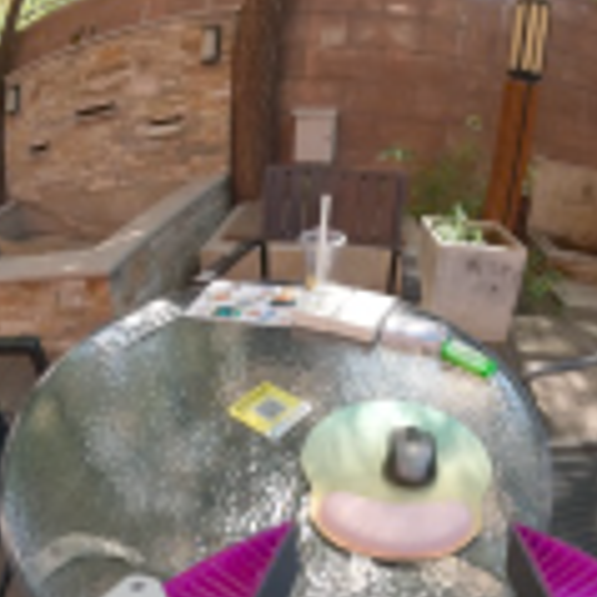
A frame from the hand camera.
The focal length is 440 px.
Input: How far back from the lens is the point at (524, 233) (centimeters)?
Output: approx. 313.1cm
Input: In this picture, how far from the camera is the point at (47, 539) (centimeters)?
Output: approx. 38.2cm
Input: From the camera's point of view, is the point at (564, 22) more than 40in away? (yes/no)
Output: yes
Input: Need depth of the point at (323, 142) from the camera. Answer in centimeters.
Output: approx. 331.5cm
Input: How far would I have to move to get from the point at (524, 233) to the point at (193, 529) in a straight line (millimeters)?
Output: approx. 3395mm
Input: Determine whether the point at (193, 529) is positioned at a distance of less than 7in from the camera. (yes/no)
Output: no
